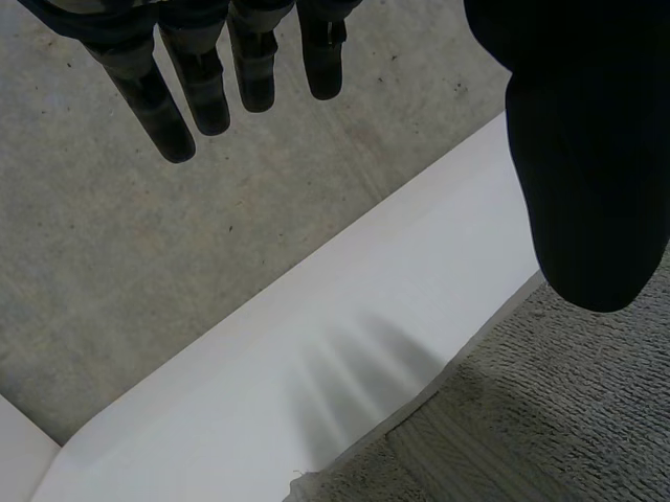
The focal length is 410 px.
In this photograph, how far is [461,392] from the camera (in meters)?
0.23

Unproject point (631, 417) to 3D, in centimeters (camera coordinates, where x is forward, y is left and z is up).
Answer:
(16.8, -12.2, -6.7)

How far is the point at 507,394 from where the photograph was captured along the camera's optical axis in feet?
0.69

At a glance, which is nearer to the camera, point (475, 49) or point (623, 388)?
point (623, 388)

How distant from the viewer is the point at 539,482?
0.538 ft

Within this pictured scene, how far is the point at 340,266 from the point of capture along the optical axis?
0.50 m

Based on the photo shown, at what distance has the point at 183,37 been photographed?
126mm

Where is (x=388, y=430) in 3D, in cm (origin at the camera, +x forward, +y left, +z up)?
(23.4, -3.0, -10.1)

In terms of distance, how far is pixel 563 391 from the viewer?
0.20m

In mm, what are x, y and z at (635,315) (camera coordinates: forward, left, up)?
(209, -154, -31)

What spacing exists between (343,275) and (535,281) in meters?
0.23

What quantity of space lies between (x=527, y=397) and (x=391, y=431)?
0.250 ft

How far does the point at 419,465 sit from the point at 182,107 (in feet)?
1.70

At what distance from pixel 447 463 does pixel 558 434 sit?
0.172 ft

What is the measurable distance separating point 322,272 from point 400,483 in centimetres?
33.1

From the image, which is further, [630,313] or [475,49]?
[475,49]

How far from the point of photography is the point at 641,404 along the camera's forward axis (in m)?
0.17

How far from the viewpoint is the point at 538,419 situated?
189 mm

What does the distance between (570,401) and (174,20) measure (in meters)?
0.22

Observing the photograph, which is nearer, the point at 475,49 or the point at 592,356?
the point at 592,356

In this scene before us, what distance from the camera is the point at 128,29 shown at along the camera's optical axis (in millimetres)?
104
